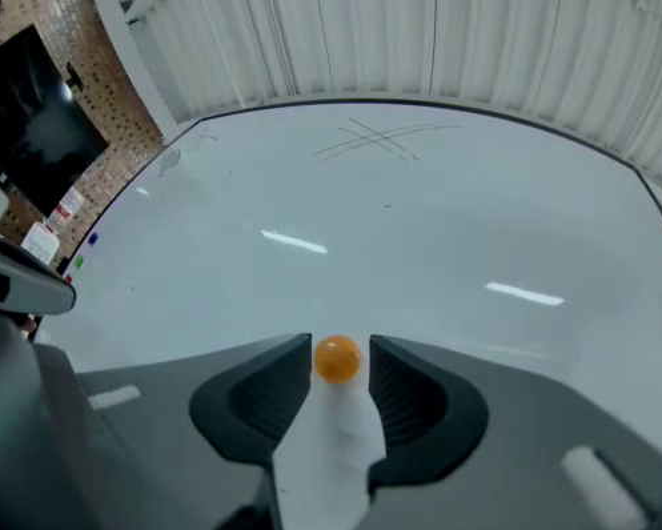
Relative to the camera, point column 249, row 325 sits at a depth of 14.9 cm.
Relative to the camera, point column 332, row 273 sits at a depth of 15.8 cm.
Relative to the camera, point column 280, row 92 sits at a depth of 132.8 cm.
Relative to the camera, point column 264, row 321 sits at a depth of 14.9 cm.
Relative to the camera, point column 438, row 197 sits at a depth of 17.5 cm.
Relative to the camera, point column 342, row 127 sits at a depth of 27.8 cm.
